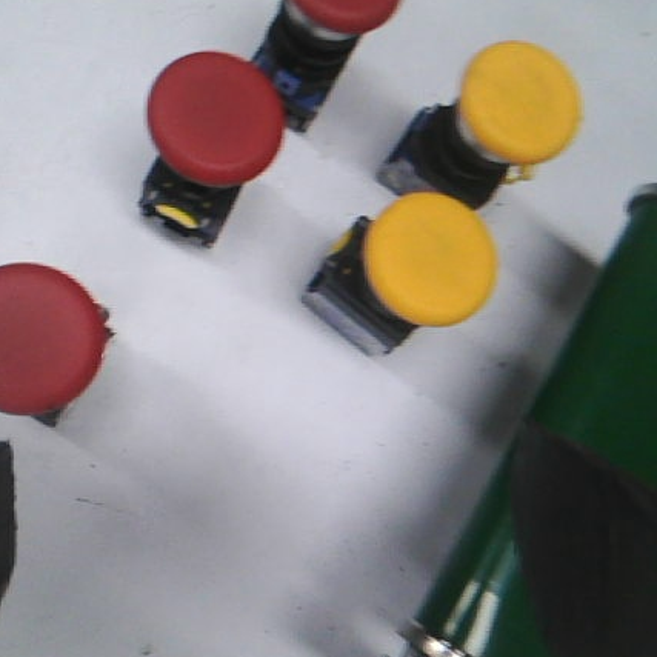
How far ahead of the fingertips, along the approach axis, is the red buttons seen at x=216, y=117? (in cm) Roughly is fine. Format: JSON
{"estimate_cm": 11}

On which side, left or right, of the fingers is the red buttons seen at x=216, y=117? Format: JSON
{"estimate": "left"}

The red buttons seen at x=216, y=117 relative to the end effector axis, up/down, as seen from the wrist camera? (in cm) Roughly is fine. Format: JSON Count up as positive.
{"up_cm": 5}

